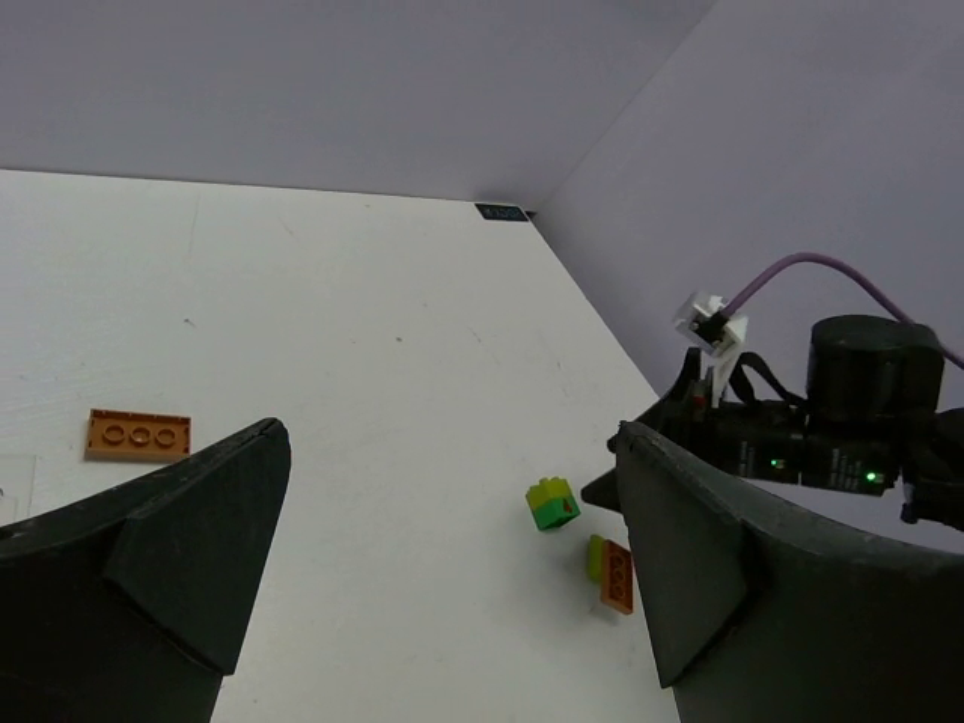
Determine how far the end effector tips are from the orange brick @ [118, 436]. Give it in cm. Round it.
about 35 centimetres
